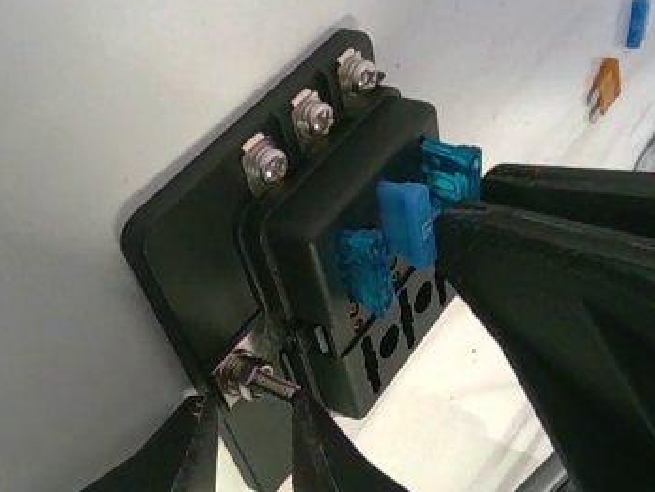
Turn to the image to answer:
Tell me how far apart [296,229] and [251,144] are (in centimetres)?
1.8

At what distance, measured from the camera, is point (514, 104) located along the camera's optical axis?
0.786 ft

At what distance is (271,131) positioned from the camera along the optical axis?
14.0cm

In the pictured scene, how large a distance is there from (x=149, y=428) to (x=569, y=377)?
0.256 feet

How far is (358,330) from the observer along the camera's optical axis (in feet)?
0.50

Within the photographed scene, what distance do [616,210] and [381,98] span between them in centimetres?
5.1

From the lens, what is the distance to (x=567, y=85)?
271 millimetres

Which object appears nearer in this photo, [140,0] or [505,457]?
[140,0]

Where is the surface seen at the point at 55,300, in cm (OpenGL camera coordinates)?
(-4.4, -0.9, -11.5)

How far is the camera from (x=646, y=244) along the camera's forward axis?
128 mm

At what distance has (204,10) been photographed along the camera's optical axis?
125 mm

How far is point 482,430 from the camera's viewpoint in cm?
31.1

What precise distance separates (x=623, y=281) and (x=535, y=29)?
13.7cm

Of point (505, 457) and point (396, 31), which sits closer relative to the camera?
point (396, 31)

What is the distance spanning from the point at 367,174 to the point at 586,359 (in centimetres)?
5.2

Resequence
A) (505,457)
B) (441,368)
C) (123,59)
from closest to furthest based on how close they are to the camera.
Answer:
(123,59) → (441,368) → (505,457)

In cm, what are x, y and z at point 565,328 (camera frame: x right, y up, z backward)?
(4.2, -1.5, -13.5)

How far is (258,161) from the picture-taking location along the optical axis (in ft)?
0.45

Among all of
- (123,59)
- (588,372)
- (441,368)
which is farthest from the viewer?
(441,368)

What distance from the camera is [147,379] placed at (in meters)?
0.14

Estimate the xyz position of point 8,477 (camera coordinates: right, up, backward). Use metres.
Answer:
(-0.053, -0.038, -0.115)

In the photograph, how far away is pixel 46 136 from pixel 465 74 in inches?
5.15

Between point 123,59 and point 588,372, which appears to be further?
point 588,372
